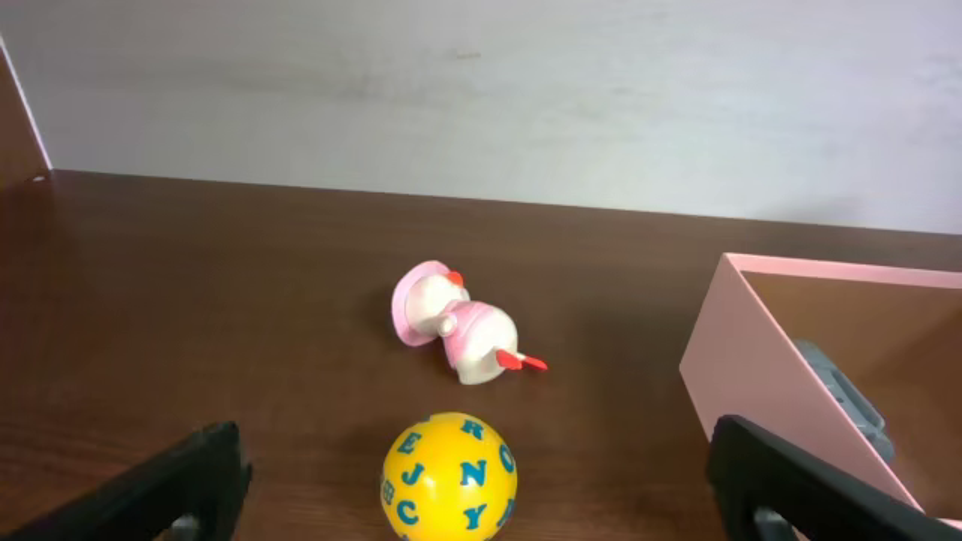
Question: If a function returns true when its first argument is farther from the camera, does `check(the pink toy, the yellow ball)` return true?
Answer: yes

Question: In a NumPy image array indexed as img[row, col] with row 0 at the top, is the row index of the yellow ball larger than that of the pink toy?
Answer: yes

